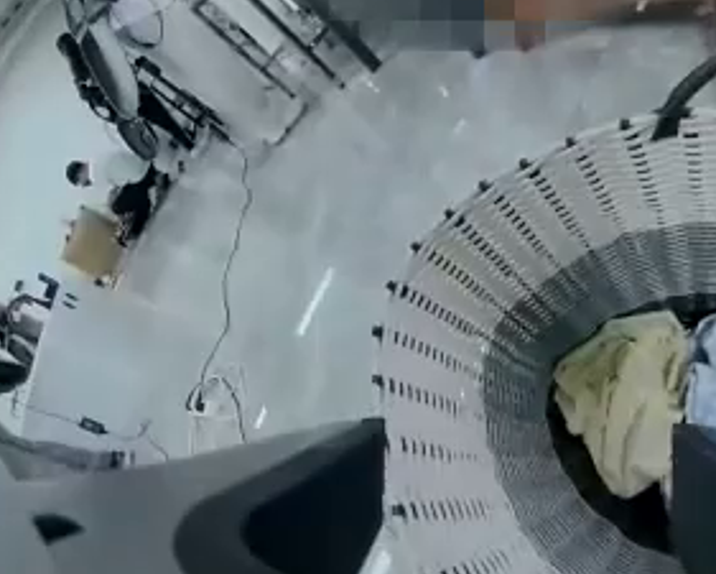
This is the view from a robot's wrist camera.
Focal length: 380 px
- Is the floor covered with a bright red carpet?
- No, the floor is a smooth, greyish surface.
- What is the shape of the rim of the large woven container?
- Round and curved
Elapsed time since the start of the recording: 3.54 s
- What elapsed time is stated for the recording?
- 3.54 s
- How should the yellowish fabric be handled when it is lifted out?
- Pinch a raised fold of the fabric gently and lift it slowly straight up so that it does not snag on the sides.
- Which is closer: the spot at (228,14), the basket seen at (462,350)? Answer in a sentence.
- The nearer to the camera, of the spot at (228,14) and the basket seen at (462,350), is the basket seen at (462,350).
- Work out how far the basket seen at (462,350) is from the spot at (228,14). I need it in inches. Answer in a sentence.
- The vector from the basket seen at (462,350) to the spot at (228,14) has a length of 113.2 in.
